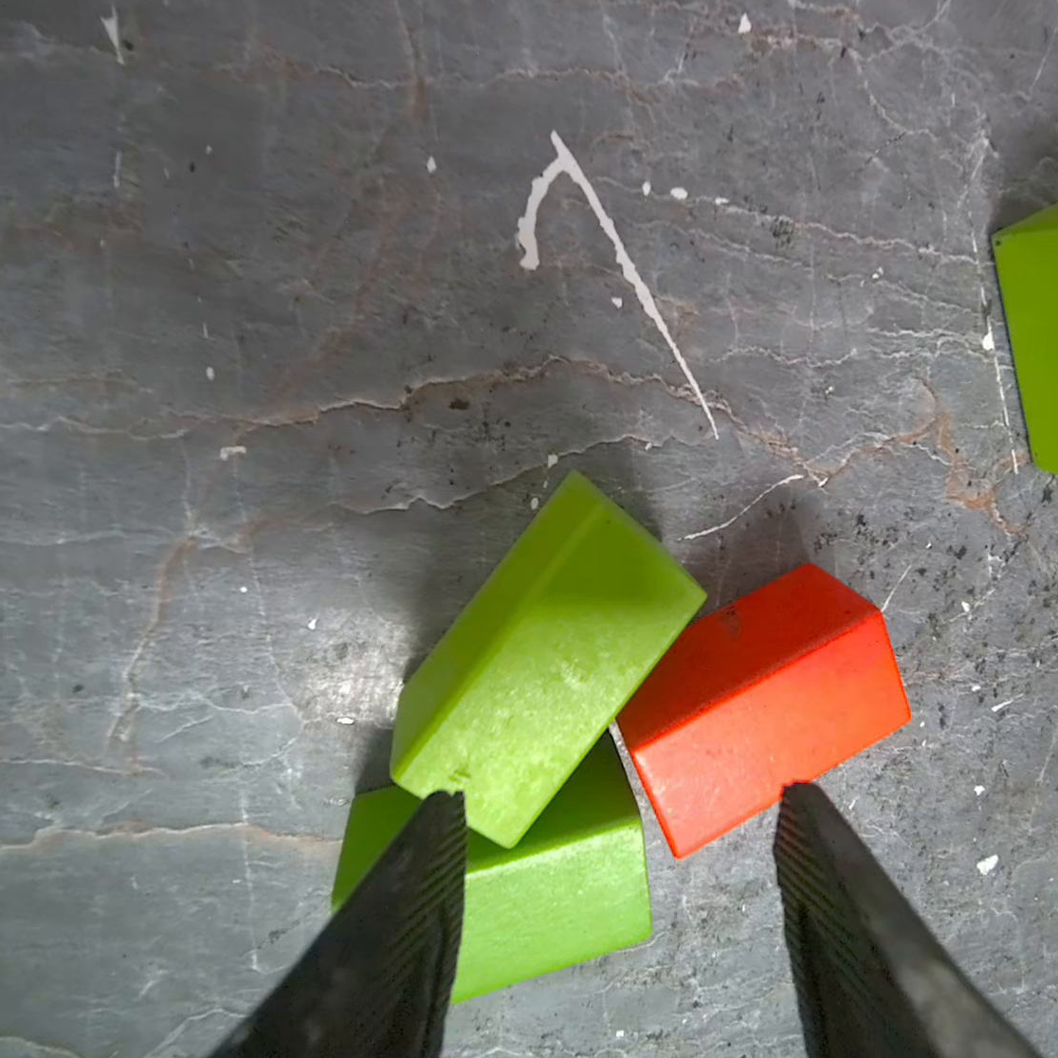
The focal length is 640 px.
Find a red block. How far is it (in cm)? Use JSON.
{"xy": [772, 692], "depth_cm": 13.1}
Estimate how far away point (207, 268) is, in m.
0.118
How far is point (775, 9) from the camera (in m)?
0.133
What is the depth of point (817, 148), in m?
0.142
